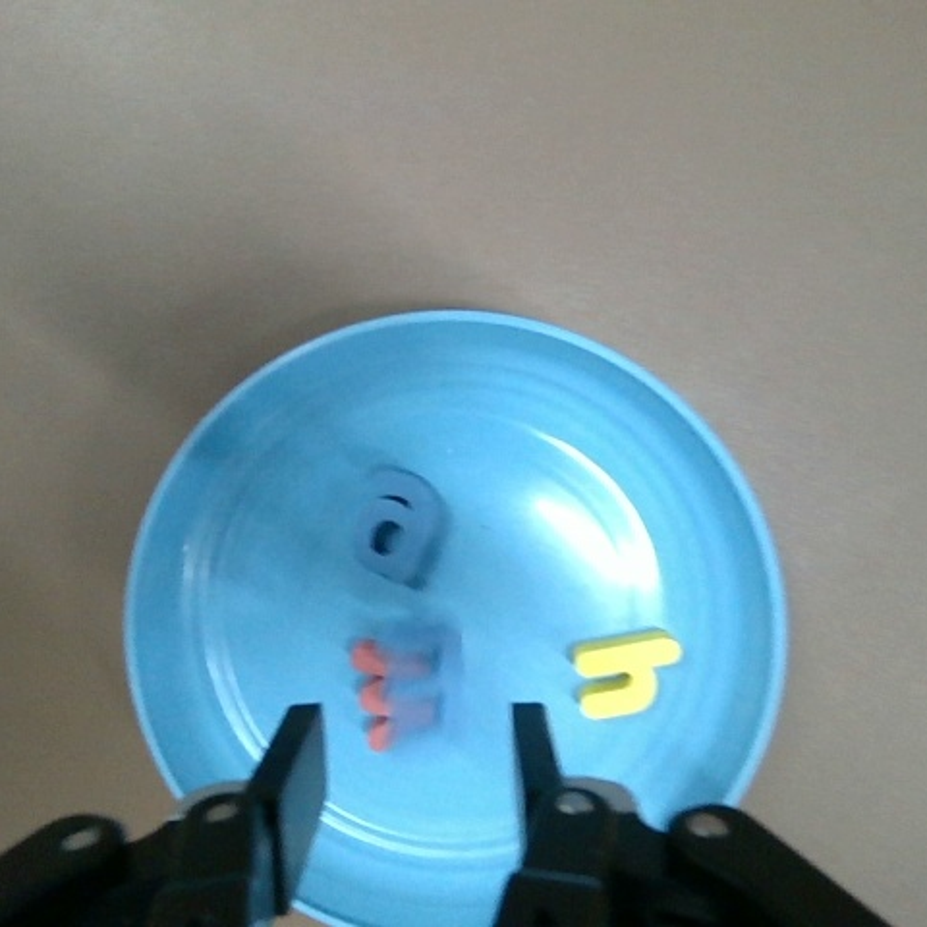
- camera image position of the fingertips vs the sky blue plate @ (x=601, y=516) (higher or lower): Lower
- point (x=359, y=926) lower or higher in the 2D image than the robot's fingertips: Lower
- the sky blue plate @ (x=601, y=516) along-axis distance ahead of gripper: 0.077 meters
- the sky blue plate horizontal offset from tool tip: Right by 0.054 meters
